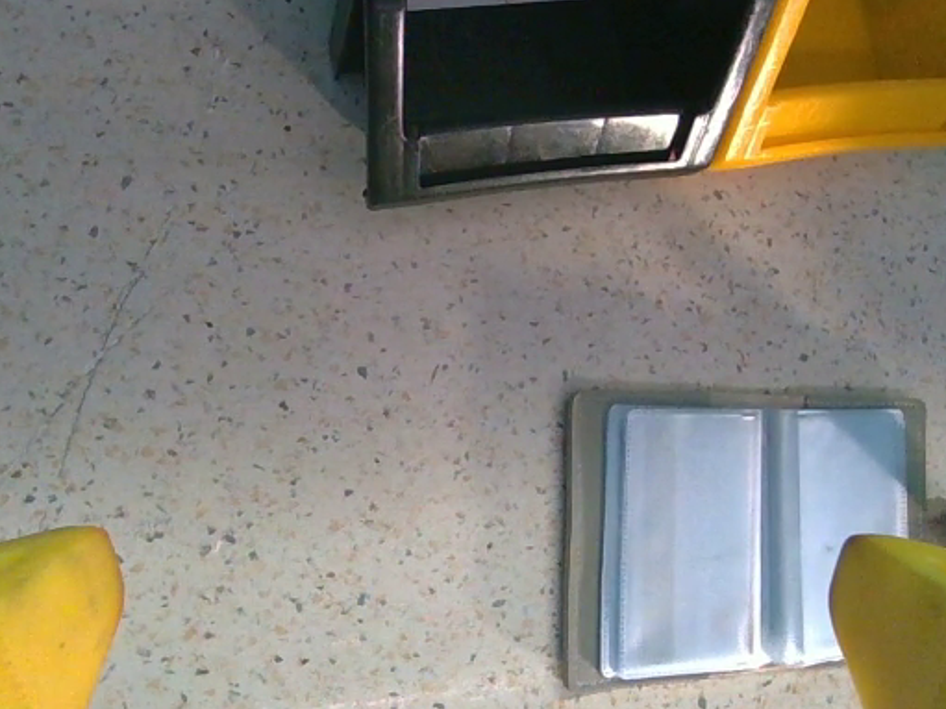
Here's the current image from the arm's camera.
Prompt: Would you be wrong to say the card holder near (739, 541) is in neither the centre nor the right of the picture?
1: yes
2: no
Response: 1

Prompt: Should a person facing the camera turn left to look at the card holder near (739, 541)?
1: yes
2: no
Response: 1

